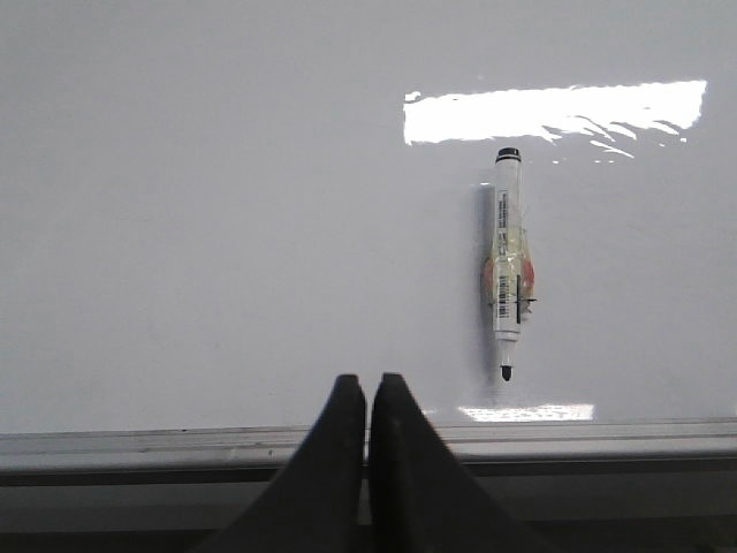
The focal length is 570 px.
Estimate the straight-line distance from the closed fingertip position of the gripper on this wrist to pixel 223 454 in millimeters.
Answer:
219

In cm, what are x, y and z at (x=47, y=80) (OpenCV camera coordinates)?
(-21.5, -11.6, 38.3)

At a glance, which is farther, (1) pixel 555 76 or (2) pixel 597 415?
(1) pixel 555 76

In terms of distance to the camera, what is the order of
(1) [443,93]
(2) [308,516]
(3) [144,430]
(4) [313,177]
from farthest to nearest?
(1) [443,93], (4) [313,177], (3) [144,430], (2) [308,516]

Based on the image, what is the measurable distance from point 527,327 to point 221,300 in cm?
18.3

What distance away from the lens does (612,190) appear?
37.0cm

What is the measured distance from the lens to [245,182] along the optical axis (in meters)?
0.36

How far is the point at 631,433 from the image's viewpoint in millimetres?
321

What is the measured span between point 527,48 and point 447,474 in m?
0.38

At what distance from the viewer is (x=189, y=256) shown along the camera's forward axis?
346 mm

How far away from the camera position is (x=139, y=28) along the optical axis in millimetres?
400

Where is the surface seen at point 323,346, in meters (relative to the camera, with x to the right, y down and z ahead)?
(-0.027, 0.054, 0.330)

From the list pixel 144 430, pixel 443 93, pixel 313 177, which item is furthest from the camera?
pixel 443 93

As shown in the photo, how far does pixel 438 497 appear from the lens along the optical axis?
0.239ft

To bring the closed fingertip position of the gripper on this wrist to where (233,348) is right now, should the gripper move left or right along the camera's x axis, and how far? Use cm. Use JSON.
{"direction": "left", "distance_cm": 7.8}

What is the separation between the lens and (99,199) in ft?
1.17

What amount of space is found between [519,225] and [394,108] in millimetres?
120

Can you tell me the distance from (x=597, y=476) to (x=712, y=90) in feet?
0.90

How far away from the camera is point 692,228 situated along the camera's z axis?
0.36 m

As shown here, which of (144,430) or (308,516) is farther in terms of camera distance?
(144,430)

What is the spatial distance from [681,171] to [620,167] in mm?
40

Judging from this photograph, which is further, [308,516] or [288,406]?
[288,406]

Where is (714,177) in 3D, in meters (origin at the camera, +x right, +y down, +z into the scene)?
(0.226, -0.049, 0.375)

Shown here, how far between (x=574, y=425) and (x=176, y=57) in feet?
1.14

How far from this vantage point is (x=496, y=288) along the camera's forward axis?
12.81 inches

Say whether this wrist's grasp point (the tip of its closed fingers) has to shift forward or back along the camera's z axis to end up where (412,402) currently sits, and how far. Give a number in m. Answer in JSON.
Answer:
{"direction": "back", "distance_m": 0.019}

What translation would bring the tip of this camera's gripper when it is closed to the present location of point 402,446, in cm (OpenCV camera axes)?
(0.5, -0.4, -3.1)
